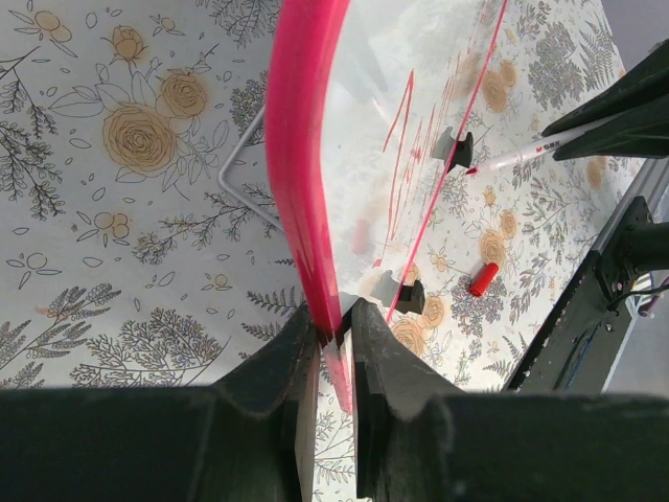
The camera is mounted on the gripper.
Operator: Quick sanity check: pixel (142, 198) more than 11 centimetres out from the camera? True or false?
Robot: True
Operator: depth check: pixel (486, 101) vs pixel (624, 304), which is farther
Robot: Pixel (624, 304)
Operator: How far does pixel (22, 237) lie from the point of view of this shot?
Robot: Around 22 centimetres
Operator: distance pixel (22, 237) and pixel (624, 304)
Robot: Around 66 centimetres
Operator: Looking at this photo, is pixel (523, 126) farther from the camera than pixel (118, 25)? True or false?
Robot: True
Operator: Measure pixel (486, 101) to pixel (142, 198), straight line.
Robot: Around 36 centimetres
